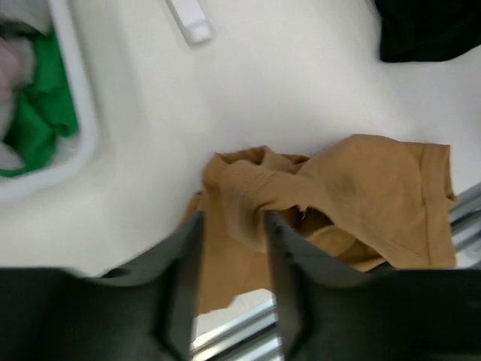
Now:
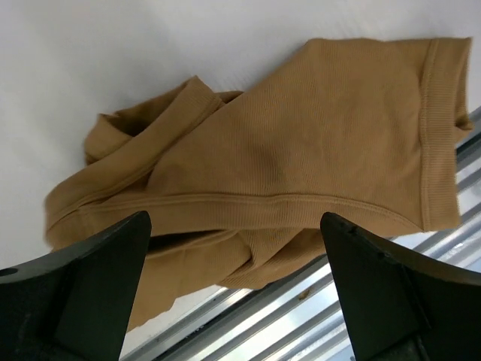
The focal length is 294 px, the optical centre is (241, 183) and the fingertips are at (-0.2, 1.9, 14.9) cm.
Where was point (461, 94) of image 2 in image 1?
[447, 179]
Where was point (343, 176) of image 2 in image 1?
[375, 216]
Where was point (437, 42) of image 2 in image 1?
[429, 146]
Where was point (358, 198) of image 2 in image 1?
[385, 235]
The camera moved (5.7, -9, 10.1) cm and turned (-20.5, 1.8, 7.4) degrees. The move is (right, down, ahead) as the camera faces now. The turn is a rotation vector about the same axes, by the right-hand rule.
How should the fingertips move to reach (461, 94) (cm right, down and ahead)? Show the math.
Same point in image 1: (447, 179)
Lens distortion: small
With the camera's turn undone = (447, 179) rotated by (20.5, -1.8, -7.4) degrees = (442, 41)
Parallax in y = 41 - 94 = -53 px
Pixels from centre = 41 - 183 = -142 px
Depth = (focal length × move down - pixels from centre × move ahead) / parallax = (294 × (-9) - (-142) × 10.1) / (-53) = (-2646 - (-1434.2)) / (-53) = -1211.8 / (-53) = 22.9 cm
Right of the camera ≈ 17.3 cm
Down from the camera ≈ -7.1 cm
Offset = (right, down, depth) - fingertips = (17.3, -7.1, 22.9) - (-0.2, 1.9, 14.9) = (17.5, -9.0, 8.0) cm
Would the fingertips close on that exact spot? no
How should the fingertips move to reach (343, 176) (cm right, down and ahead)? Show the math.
Same point in image 1: (375, 216)
Lens distortion: small
With the camera's turn undone = (375, 216) rotated by (20.5, -1.8, -7.4) degrees = (365, 92)
Parallax in y = 92 - 176 = -84 px
Pixels from centre = 92 - 183 = -91 px
Depth = (focal length × move down - pixels from centre × move ahead) / parallax = (294 × (-9) - (-91) × 10.1) / (-84) = (-2646 - (-919.1)) / (-84) = -1726.9 / (-84) = 20.6 cm
Right of the camera = (x - centre x) × depth / focal length = (343 - 241) × 20.6 / 294 = 7.1 cm
Down from the camera = (y - centre y) × depth / focal length = (176 - 183) × 20.6 / 294 = -0.5 cm
Offset = (right, down, depth) - fingertips = (7.1, -0.5, 20.6) - (-0.2, 1.9, 14.9) = (7.3, -2.4, 5.7) cm
Would the fingertips close on that exact spot? no
